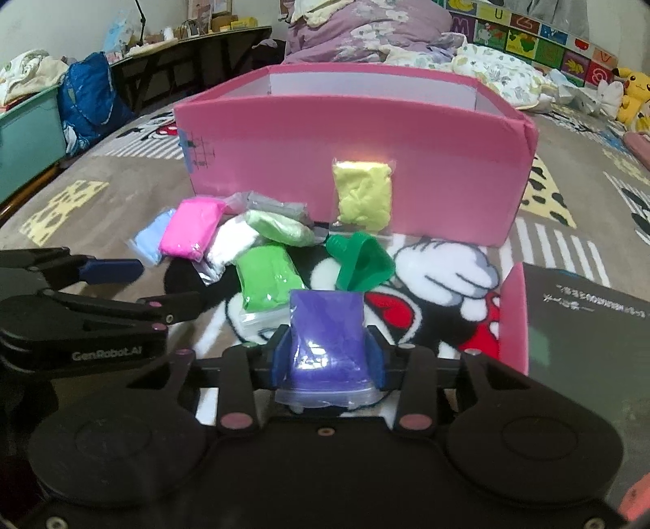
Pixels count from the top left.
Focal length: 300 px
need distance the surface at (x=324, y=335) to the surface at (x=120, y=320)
9.3 cm
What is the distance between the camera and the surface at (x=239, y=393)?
6.6 cm
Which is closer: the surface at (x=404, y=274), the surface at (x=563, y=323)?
the surface at (x=563, y=323)
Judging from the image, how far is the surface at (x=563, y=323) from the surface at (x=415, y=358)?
12.3 cm
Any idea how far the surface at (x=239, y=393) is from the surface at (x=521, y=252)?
24.9 cm
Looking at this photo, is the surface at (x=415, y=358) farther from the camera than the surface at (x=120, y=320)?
no
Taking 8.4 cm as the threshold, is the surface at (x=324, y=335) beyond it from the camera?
yes
